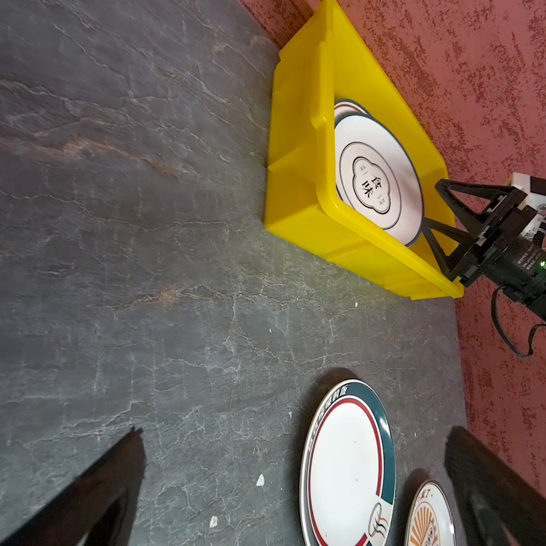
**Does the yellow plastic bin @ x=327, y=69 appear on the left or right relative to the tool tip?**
right

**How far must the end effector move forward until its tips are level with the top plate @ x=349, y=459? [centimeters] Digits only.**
16.0

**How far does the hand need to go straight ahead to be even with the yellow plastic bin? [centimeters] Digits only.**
28.1

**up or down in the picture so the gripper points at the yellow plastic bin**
up

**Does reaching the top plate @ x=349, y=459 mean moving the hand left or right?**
right

